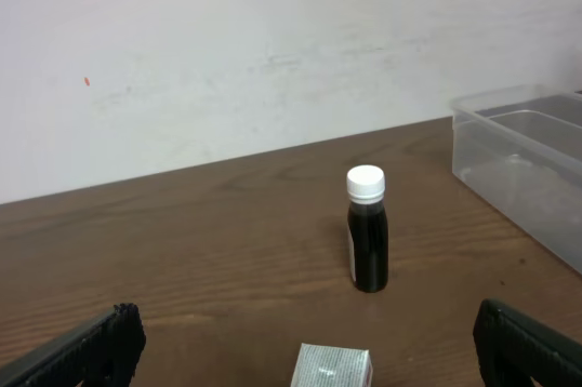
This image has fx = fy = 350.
(1) width of the white cap near (366, 174)? [meters] No need to be exact.
Solution: 0.03 m.
